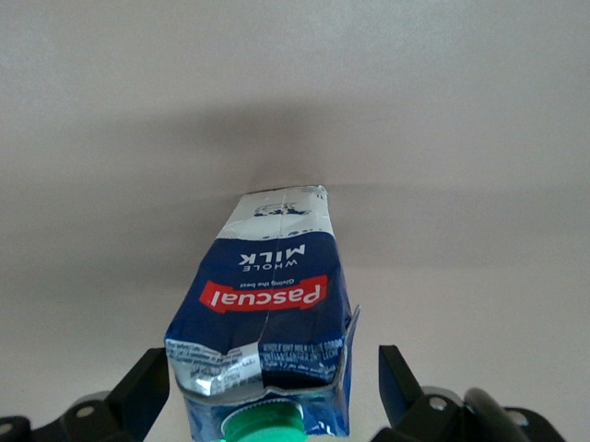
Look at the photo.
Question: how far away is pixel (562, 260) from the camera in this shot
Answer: The depth is 12.9 inches.

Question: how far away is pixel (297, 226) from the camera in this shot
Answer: The depth is 8.6 inches.

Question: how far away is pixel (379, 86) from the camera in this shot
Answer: The depth is 10.8 inches.

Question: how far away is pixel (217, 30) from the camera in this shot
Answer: The depth is 10.3 inches.

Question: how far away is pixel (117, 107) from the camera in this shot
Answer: The depth is 11.3 inches.

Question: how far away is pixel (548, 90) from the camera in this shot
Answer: The depth is 10.6 inches.

